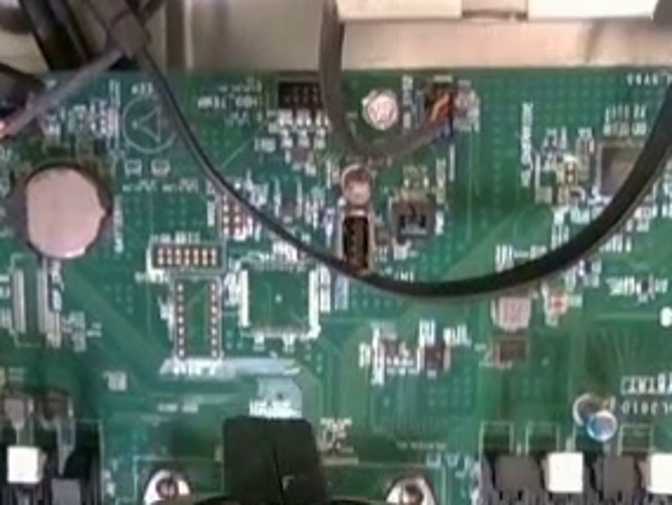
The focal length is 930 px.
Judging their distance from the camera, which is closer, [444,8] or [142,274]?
[444,8]

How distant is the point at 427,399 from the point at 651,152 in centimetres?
7.1

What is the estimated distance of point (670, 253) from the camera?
212 mm

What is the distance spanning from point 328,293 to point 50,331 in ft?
0.213

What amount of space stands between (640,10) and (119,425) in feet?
0.488

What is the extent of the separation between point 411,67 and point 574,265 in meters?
0.053

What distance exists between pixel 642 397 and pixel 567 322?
0.024 metres

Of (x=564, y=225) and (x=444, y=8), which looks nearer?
(x=444, y=8)

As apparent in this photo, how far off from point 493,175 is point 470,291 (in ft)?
0.084

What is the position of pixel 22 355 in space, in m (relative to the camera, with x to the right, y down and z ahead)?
(-0.073, 0.024, 0.212)

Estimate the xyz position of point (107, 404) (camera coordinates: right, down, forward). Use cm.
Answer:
(-5.4, 3.6, 21.5)

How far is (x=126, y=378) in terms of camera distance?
8.41 inches

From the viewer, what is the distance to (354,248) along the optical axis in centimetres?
20.6

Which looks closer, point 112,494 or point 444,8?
point 444,8

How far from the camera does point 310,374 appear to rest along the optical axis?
0.215m

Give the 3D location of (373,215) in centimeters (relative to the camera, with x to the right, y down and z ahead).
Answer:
(0.8, -0.8, 20.6)

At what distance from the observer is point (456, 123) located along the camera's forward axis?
0.204m

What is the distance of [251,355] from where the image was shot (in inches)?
8.40

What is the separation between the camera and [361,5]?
0.387 feet

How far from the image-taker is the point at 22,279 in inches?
8.19

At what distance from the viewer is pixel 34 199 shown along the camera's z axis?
199 mm
